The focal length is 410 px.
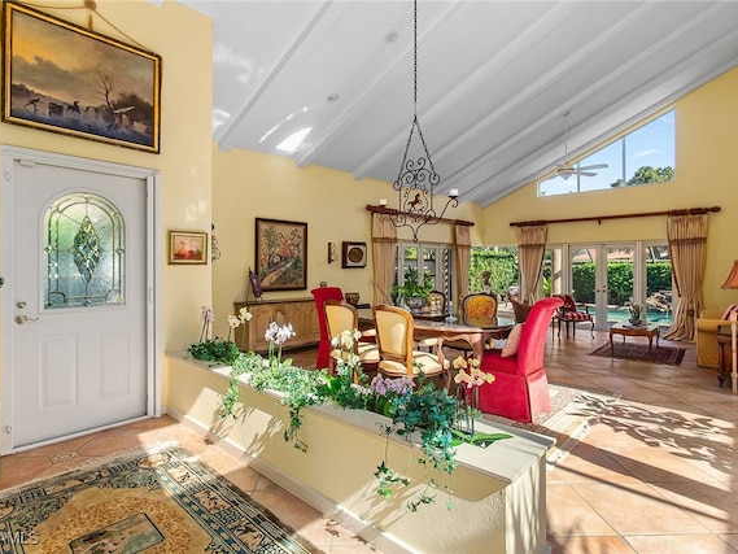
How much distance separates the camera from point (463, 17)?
14.6 feet

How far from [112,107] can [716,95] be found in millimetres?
9243

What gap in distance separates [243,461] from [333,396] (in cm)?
92

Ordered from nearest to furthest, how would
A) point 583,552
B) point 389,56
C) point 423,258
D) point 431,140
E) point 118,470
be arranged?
point 583,552 → point 118,470 → point 389,56 → point 431,140 → point 423,258

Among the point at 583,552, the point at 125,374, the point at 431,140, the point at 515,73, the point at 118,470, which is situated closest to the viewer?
the point at 583,552

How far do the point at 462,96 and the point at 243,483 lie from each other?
5.38m

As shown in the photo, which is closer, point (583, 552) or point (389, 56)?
point (583, 552)

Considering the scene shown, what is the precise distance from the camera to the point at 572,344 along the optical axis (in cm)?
710

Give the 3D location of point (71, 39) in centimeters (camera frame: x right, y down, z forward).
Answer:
(-210, -168, 289)

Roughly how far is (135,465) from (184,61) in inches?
126

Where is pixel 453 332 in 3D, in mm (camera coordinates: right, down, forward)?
(743, 492, 3650)

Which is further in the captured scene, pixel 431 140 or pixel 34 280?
pixel 431 140

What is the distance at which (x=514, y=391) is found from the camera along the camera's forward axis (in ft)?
11.4

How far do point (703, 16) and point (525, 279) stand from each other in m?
5.42

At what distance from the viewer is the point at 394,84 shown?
5.26 meters

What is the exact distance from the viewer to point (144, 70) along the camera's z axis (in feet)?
10.7

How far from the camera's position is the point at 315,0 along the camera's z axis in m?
3.79

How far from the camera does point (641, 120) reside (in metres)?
8.10

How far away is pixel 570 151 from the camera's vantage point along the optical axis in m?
8.70

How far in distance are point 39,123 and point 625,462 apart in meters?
4.57

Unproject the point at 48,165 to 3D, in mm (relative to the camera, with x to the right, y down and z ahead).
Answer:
(-2265, -789, 2884)

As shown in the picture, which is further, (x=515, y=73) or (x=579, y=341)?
(x=579, y=341)

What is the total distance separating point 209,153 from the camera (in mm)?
3739
